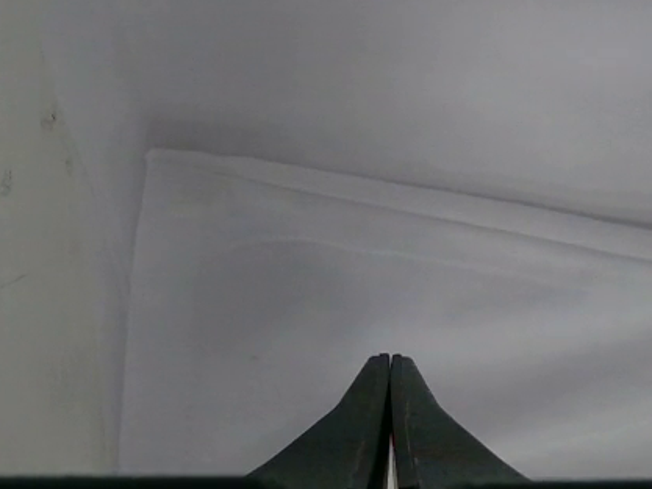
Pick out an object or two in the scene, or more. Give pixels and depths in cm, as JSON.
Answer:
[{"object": "white cloth", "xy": [594, 227], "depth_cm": 16.7}]

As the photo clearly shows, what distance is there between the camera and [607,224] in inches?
6.57

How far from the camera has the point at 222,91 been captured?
0.168 m

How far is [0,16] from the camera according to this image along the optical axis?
168 mm

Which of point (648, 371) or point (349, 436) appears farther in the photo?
point (648, 371)

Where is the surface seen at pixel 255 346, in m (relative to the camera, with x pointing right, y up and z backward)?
(-0.022, -0.031, -0.184)

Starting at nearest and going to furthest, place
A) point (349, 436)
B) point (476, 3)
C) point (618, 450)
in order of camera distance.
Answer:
point (349, 436)
point (476, 3)
point (618, 450)

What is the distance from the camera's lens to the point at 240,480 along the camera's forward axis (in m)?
0.033

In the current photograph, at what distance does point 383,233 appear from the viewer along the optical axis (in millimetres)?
174

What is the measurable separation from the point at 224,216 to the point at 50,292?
0.184 feet

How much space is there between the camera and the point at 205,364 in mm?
187

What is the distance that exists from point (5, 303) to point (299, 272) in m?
0.086

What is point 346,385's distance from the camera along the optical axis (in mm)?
186

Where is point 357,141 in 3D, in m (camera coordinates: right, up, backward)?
(0.008, 0.027, -0.168)

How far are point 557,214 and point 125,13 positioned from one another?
4.90 inches

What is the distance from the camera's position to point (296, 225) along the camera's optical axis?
0.175m

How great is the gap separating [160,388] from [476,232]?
10.6cm

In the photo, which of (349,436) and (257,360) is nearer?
(349,436)
